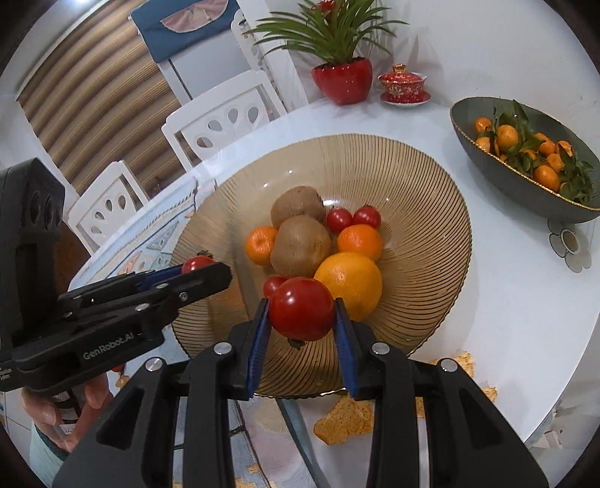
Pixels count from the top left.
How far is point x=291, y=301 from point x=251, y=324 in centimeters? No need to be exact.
2

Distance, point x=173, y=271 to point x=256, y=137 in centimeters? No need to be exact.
50

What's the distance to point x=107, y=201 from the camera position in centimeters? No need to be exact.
65

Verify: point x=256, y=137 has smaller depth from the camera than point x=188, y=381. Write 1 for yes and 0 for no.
0

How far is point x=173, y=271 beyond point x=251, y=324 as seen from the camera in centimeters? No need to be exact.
6

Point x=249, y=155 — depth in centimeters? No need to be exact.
48

